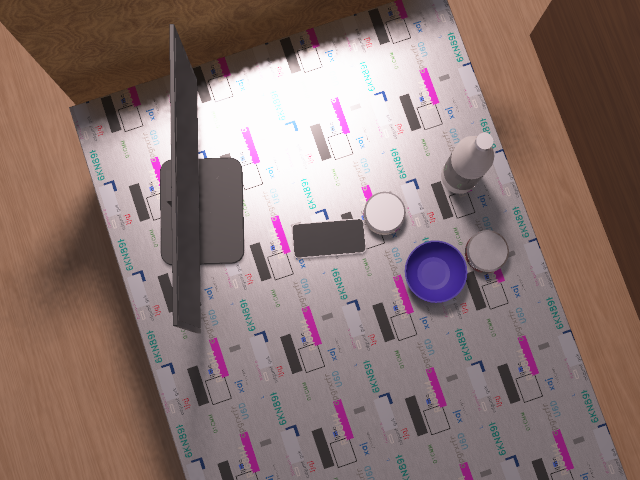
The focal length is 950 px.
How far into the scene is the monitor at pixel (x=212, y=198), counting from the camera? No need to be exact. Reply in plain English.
I'd say 6ft.
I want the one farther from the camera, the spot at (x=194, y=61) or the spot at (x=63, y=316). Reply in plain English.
The spot at (x=63, y=316) sits farther back.
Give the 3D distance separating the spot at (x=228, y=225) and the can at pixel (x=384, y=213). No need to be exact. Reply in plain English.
Close to 1ft.
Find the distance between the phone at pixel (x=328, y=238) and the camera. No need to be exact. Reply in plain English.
The phone at pixel (x=328, y=238) sits about 6ft away.
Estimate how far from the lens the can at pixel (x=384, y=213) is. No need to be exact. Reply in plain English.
I'd estimate 6ft.
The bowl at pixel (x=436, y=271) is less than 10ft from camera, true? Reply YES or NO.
YES.
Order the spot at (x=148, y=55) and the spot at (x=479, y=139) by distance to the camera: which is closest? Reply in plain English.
The spot at (x=479, y=139), by the look of it.
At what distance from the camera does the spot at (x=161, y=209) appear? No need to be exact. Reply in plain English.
Looks like 6ft.
